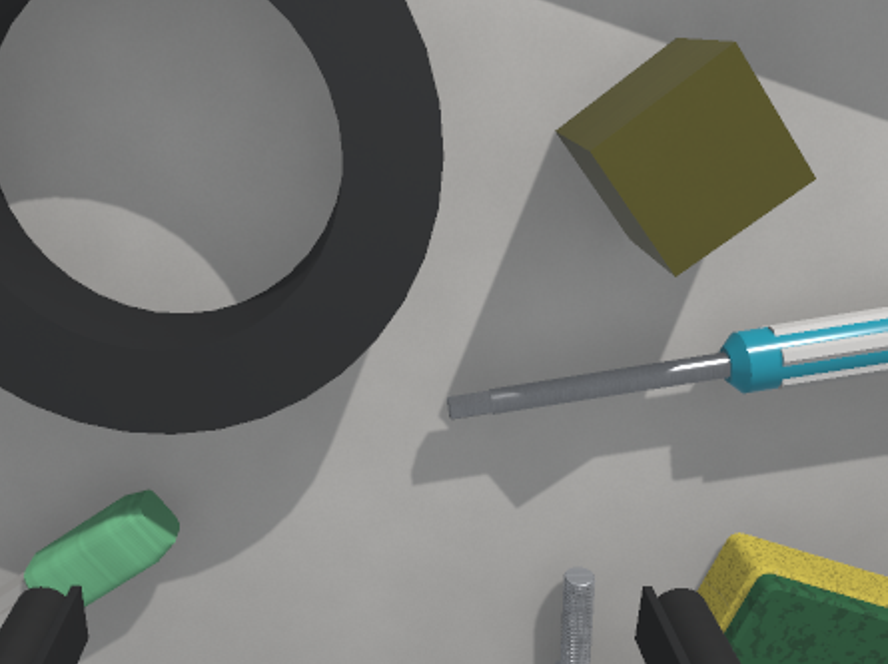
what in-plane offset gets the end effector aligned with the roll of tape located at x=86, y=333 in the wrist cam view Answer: Left by 2.2 inches, up by 0.6 inches.
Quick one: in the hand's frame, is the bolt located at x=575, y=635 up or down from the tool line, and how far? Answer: Down by 2.8 inches.
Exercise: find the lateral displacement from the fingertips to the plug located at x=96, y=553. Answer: Left by 2.5 inches.
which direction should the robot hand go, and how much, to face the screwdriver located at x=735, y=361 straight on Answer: Right by 3.3 inches, up by 0.2 inches.
